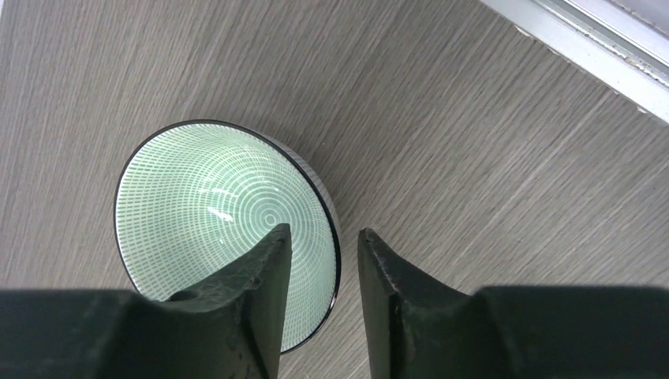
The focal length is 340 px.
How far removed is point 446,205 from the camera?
0.583ft

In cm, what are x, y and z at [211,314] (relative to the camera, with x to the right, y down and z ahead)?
(-1.8, 1.8, 5.0)

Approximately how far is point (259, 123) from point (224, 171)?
0.116 ft

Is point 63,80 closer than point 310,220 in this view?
No

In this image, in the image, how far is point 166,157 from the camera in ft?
0.517

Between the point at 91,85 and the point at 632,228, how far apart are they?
314mm

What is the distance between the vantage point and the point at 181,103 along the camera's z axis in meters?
0.204

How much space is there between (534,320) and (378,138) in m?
0.152

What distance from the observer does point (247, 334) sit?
0.071m

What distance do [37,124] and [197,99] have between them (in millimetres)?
135

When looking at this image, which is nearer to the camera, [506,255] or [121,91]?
[506,255]

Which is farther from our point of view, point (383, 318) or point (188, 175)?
point (188, 175)

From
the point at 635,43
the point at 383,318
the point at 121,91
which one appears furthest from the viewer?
the point at 121,91

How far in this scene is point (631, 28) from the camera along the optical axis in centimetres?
13.8

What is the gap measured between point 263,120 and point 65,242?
0.639 ft

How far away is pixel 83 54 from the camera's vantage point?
21.5 centimetres

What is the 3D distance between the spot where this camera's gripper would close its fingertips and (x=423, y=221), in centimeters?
6.2

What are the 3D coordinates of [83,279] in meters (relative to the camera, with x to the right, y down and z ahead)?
(-0.194, 0.067, 0.264)

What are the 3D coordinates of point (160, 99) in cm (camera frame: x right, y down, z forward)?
(-10.4, -5.8, 20.8)

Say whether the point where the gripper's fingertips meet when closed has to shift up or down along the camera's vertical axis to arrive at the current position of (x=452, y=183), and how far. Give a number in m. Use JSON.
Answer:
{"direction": "up", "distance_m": 0.023}

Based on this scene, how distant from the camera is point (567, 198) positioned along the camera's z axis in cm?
16.2

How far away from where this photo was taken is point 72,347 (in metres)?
0.031

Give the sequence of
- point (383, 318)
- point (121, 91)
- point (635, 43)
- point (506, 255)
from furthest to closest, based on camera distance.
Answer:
point (121, 91)
point (506, 255)
point (635, 43)
point (383, 318)

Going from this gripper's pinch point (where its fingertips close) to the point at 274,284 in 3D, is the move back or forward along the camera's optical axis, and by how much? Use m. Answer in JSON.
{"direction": "back", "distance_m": 0.044}

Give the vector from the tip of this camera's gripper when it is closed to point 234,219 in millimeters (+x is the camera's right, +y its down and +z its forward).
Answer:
(-51, -4, 42)

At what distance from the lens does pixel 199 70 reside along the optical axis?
19.7 centimetres

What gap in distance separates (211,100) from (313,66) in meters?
0.065
